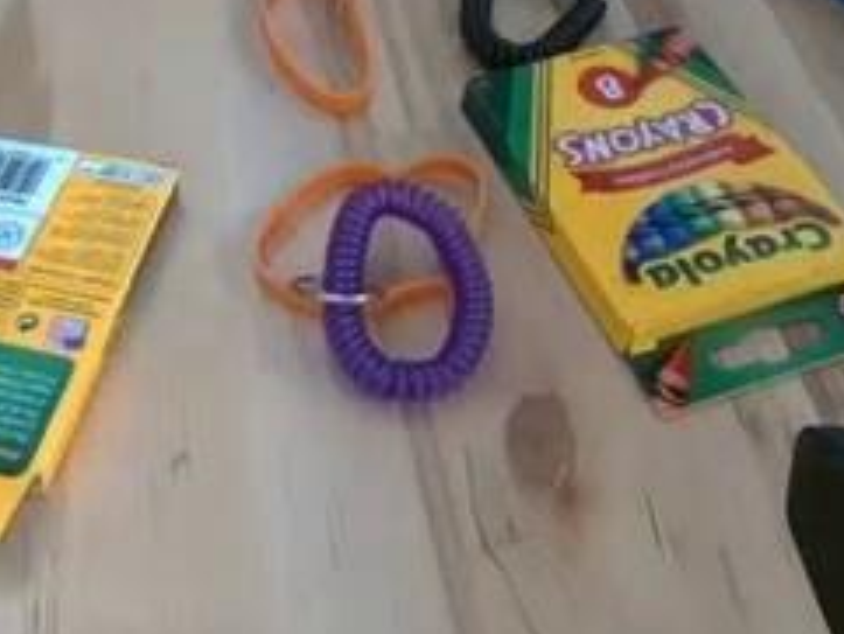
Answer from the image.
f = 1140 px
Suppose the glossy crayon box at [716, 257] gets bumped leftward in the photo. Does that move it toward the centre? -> Yes.
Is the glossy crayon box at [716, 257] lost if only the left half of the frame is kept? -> Yes.
